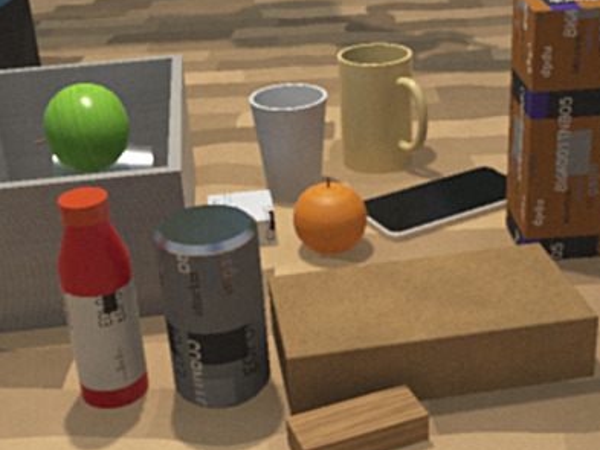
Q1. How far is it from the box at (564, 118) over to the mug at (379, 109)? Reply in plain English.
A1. roughly 23.8 centimeters

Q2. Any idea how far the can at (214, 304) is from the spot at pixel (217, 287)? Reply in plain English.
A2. I'd say 1.2 centimeters.

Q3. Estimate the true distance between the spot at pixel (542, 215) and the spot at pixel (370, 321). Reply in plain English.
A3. I get 21.1 centimeters.

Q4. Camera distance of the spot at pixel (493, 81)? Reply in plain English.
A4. I'd say 118.9 centimeters.

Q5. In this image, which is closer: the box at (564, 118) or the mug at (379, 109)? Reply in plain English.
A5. Pretty sure it's the box.

